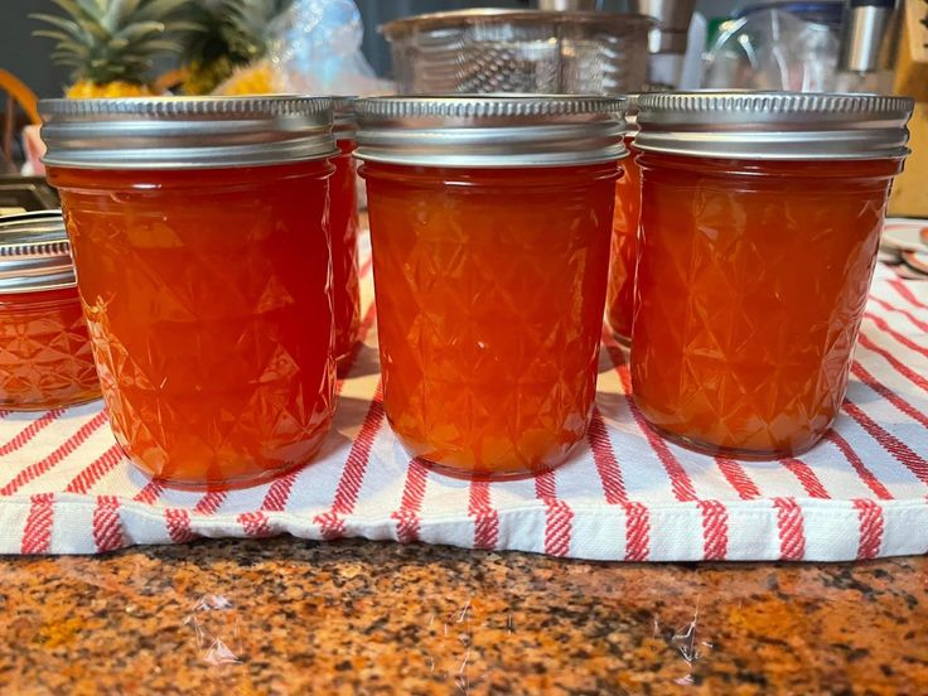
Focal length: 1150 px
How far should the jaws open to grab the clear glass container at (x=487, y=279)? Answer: Roughly 59 mm.
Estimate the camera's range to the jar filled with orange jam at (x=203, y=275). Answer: It's 287 mm away.
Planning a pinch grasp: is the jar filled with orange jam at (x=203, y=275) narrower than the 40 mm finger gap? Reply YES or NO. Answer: NO
